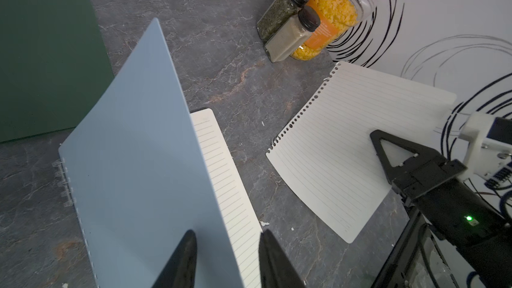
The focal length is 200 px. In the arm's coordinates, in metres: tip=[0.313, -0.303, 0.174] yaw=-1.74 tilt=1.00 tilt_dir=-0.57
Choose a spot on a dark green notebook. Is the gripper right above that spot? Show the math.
Dark green notebook: pixel (26, 72)
Going straight down, the gripper lands at: (152, 225)
Gap right in the picture ≈ -0.149 m
Gap up in the picture ≈ 0.139 m
Picture right, in the arm's axes = (cos(yaw), sin(yaw)) = (cos(-1.74), sin(-1.74)) = (-0.168, -0.986)
Picture up, in the arm's axes = (-sin(yaw), cos(yaw)) = (0.986, -0.168)
Move = gap right × picture right + gap up × picture up = -0.149 × (-0.168, -0.986) + 0.139 × (0.986, -0.168) = (0.162, 0.124) m
Target = tip + move = (0.313, -0.303) + (0.162, 0.124) = (0.475, -0.179) m
Distance to move = √(0.162² + 0.124²) = 0.204 m
Lined up (within 0.02 m)? 0.204 ≥ 0.02, so no
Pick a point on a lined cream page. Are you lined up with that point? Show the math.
Lined cream page: pixel (240, 219)
Going straight down, the gripper lands at: (152, 225)
Gap right in the picture ≈ 0.116 m
Gap up in the picture ≈ 0.006 m
Picture right, in the arm's axes = (cos(yaw), sin(yaw)) = (cos(-1.74), sin(-1.74)) = (-0.168, -0.986)
Picture up, in the arm's axes = (-sin(yaw), cos(yaw)) = (0.986, -0.168)
Move = gap right × picture right + gap up × picture up = 0.116 × (-0.168, -0.986) + 0.006 × (0.986, -0.168) = (-0.014, -0.115) m
Target = tip + move = (0.313, -0.303) + (-0.014, -0.115) = (0.299, -0.418) m
Distance to move = √((-0.014)² + (-0.115)²) = 0.116 m
Lined up (within 0.02 m)? 0.116 ≥ 0.02, so no
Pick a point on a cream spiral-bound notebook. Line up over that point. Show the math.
Cream spiral-bound notebook: pixel (321, 154)
Going straight down, the gripper lands at: (152, 225)
Gap right in the picture ≈ 0.265 m
Gap up in the picture ≈ 0.101 m
Picture right, in the arm's axes = (cos(yaw), sin(yaw)) = (cos(-1.74), sin(-1.74)) = (-0.168, -0.986)
Picture up, in the arm's axes = (-sin(yaw), cos(yaw)) = (0.986, -0.168)
Move = gap right × picture right + gap up × picture up = 0.265 × (-0.168, -0.986) + 0.101 × (0.986, -0.168) = (0.055, -0.278) m
Target = tip + move = (0.313, -0.303) + (0.055, -0.278) = (0.368, -0.581) m
Distance to move = √(0.055² + (-0.278)²) = 0.283 m
Lined up already (within 0.02 m)? 0.283 ≥ 0.02, so no
